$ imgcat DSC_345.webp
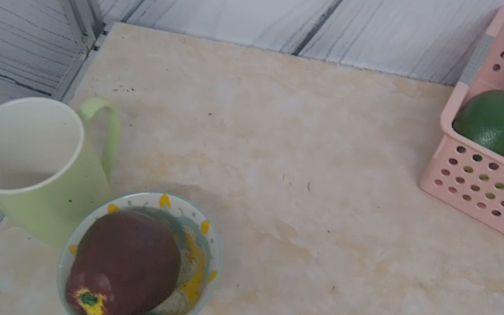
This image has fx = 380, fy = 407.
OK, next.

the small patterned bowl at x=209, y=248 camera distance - 29 cm
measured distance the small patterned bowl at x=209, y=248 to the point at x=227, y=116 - 18 cm
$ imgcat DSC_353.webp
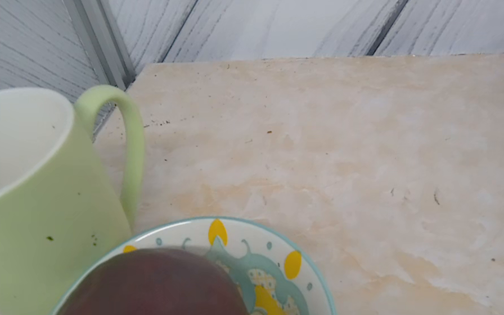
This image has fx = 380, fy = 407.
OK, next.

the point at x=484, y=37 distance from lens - 37 cm
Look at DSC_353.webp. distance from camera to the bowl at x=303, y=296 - 15 cm
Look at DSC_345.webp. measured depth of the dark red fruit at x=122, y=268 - 25 cm
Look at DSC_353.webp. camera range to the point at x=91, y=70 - 43 cm
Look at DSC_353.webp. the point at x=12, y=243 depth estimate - 13 cm
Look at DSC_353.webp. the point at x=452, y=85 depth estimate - 32 cm
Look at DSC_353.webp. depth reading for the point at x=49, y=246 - 14 cm
